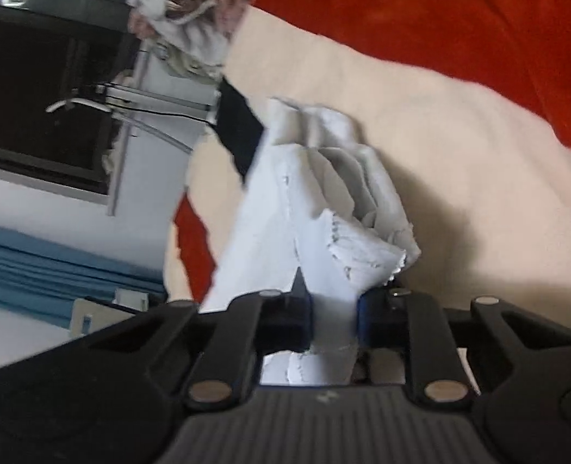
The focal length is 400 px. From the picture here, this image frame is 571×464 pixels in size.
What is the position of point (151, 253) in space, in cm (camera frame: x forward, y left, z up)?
(201.2, 69.3, -12.4)

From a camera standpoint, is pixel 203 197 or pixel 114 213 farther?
pixel 114 213

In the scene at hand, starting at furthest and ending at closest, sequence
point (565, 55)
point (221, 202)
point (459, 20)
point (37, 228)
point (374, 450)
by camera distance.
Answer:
point (37, 228), point (221, 202), point (459, 20), point (565, 55), point (374, 450)

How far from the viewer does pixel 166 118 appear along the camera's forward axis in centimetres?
152.7

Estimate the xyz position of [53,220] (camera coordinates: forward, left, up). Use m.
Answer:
(1.801, 1.177, 0.024)

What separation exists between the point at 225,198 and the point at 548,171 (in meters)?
0.430

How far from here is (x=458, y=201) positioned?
167 millimetres

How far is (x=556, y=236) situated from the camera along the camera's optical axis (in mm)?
123

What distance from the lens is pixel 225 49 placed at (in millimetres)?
1145

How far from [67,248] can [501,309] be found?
212.1 centimetres

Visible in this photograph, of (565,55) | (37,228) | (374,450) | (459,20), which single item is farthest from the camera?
(37,228)

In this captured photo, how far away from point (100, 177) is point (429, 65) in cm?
194.3

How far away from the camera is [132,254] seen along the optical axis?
1993 millimetres

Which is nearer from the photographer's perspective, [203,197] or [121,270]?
[203,197]

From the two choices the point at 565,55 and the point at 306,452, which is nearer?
the point at 306,452

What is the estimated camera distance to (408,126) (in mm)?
209

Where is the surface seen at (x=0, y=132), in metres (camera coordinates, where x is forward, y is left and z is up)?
(1.596, 1.435, 0.428)

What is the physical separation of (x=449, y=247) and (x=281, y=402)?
0.130 m

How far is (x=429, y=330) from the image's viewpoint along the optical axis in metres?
0.078

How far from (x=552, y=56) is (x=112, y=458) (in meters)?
0.184

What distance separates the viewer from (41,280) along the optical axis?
5.962 ft

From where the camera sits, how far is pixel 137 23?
118.0 cm

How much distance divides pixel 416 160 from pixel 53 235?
207.4cm
